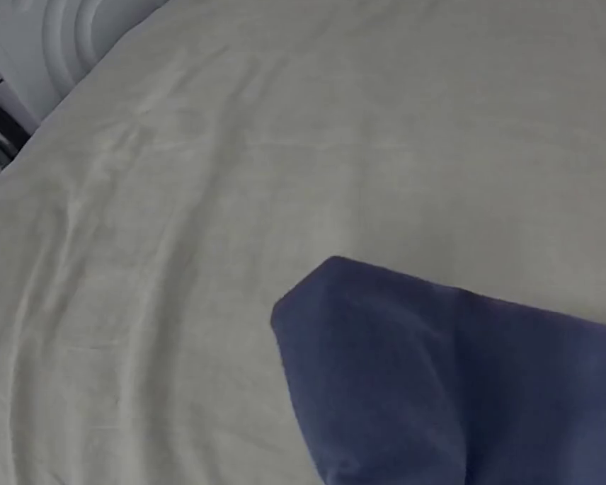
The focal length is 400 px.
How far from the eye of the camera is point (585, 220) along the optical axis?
20.8 centimetres

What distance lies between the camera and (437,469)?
81mm

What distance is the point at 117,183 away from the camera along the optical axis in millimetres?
356

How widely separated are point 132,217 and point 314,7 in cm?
35.7

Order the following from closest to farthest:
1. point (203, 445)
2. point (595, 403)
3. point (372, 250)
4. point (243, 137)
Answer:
point (595, 403) < point (203, 445) < point (372, 250) < point (243, 137)

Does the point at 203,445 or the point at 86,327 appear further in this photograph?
the point at 86,327

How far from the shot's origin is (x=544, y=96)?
11.16 inches

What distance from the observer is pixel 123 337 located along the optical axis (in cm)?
25.4

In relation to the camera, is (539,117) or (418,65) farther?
(418,65)

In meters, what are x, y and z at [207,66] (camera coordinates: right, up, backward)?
(-0.117, 0.203, -0.442)

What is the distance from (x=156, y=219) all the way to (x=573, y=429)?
307mm

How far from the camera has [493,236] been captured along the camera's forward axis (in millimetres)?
219

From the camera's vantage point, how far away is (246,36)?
0.469 meters

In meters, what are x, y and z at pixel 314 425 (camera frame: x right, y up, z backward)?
(0.002, -0.046, -0.094)

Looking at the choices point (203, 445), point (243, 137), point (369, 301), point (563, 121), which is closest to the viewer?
point (369, 301)

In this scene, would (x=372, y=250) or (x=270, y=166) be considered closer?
(x=372, y=250)

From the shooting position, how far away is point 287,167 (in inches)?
11.69

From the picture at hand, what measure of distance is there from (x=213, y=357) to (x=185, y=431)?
0.150ft

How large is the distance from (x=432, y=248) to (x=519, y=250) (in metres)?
0.052

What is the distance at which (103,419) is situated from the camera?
22.5cm

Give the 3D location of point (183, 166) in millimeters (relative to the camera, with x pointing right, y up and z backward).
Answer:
(-103, 66, -336)

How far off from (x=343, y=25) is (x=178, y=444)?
436 mm

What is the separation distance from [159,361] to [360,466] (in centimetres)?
18.3
